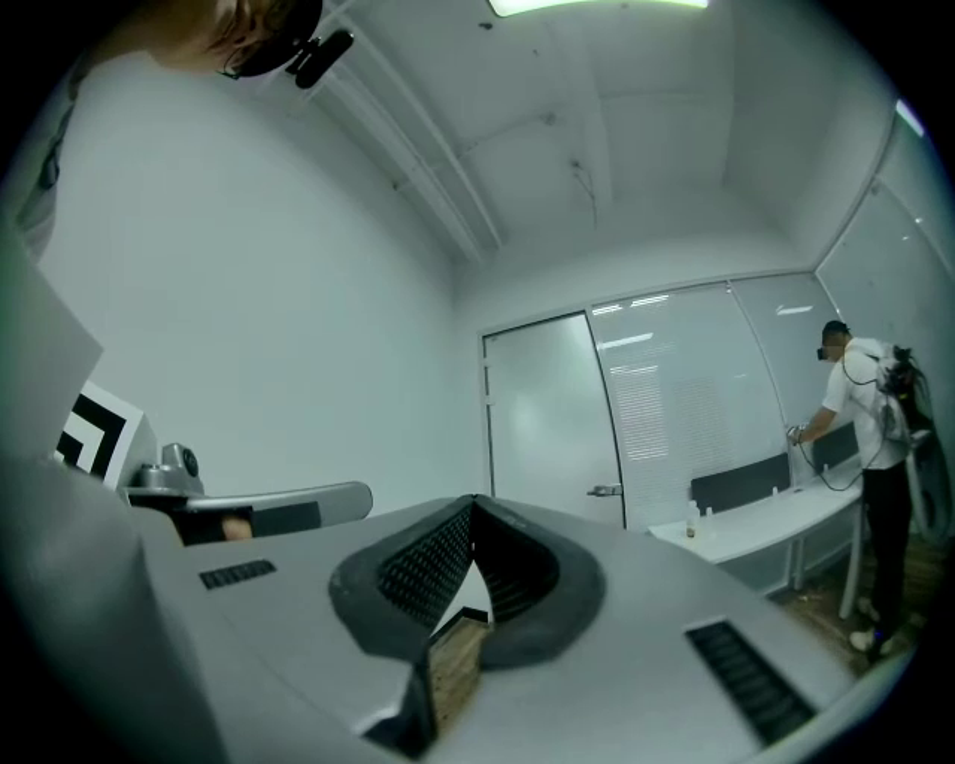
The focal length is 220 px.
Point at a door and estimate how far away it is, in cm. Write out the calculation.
Pixel: (552, 418)
Edge pixels: (488, 432), (610, 417)
Size in pixels = √((610 - 488)² + (432 - 417)²) = 123 px
True size ≈ 90.4 cm
Distance from the camera = focal length · true size / size in pixels = 220 · 90.4 / 123 = 161.7 cm
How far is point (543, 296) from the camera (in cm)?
186.7
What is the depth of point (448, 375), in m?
1.92
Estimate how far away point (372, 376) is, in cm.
116.3
